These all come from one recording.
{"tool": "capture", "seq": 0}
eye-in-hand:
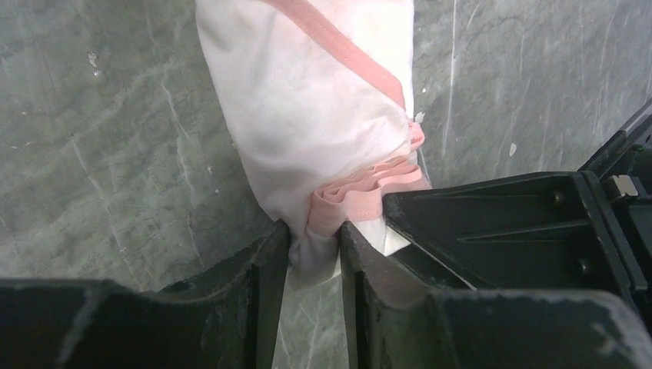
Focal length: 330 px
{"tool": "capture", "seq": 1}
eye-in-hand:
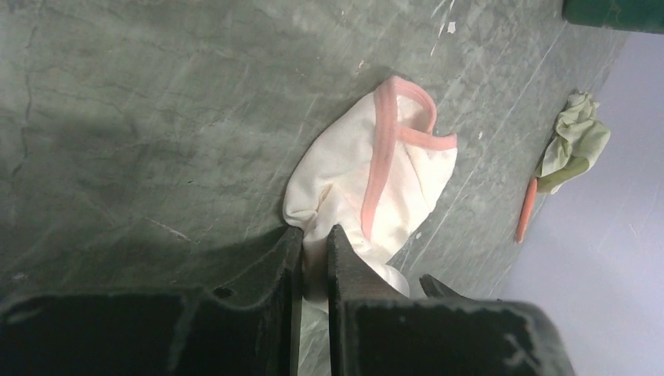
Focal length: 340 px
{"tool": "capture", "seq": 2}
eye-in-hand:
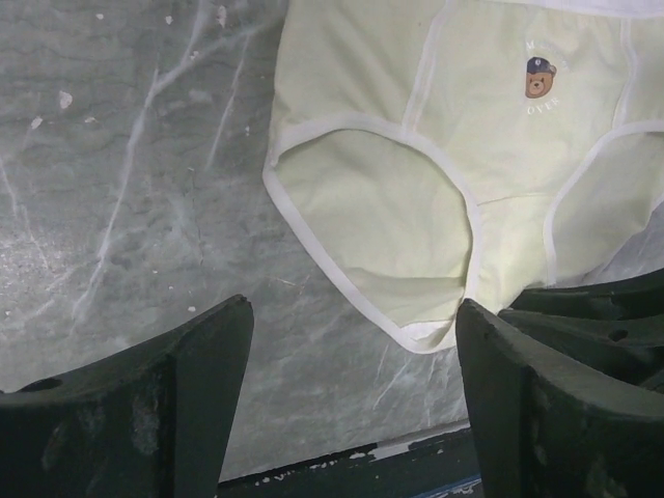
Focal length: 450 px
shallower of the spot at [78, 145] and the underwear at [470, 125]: The spot at [78, 145].
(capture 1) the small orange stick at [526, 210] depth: 19.5 inches.
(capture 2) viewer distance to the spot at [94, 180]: 7.4 inches.
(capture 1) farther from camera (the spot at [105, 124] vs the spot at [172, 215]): The spot at [172, 215].
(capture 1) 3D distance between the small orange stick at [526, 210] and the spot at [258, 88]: 19.6 inches.
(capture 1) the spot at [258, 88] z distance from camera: 4.4 inches.
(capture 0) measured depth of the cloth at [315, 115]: 5.4 inches.
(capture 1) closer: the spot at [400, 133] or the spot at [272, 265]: The spot at [272, 265].
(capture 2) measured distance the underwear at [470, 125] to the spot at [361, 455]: 8.9 inches.
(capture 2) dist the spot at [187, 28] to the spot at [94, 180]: 2.8 inches.
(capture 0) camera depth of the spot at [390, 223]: 6.1 inches.
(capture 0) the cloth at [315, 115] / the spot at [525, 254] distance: 4.1 inches.
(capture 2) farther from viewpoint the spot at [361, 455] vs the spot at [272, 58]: The spot at [361, 455].
